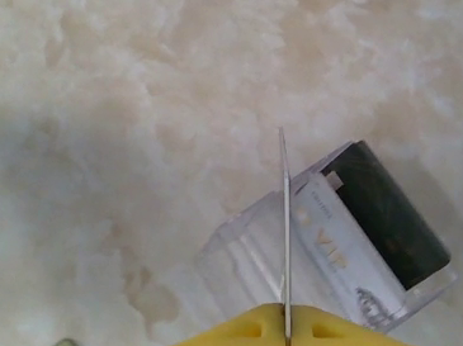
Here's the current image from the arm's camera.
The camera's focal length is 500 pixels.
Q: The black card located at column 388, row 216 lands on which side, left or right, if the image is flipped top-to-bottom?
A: Right
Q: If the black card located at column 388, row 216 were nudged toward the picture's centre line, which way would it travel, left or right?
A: Left
